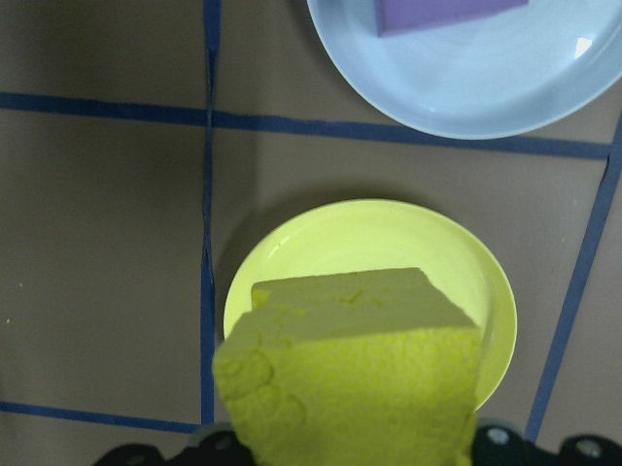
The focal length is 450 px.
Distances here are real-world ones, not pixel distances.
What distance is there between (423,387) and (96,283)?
0.28 metres

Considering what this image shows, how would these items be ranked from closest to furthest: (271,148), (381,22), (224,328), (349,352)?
(349,352), (381,22), (271,148), (224,328)

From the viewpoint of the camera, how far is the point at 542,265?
301 millimetres

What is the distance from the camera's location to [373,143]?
0.28 metres

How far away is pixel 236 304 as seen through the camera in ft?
1.00

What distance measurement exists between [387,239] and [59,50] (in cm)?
23.0

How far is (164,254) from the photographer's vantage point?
1.012 feet

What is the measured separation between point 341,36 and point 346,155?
2.70 inches

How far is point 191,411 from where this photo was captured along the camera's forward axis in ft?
1.16

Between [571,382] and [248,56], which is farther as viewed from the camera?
[571,382]

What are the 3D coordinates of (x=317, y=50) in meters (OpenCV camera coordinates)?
(0.001, -0.105, 0.260)

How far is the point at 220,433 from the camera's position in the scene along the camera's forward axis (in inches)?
4.49

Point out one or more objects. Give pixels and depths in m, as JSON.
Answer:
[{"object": "yellow plate", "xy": [389, 252], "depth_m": 0.298}, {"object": "yellow foam block", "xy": [355, 379], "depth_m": 0.109}]

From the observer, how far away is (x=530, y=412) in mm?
343

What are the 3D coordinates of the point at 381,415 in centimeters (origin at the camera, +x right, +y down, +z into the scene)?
(1.7, 4.6, 11.2)

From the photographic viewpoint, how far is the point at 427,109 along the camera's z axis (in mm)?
266

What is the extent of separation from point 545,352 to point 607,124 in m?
0.16

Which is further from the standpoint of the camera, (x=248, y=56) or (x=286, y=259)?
(x=286, y=259)
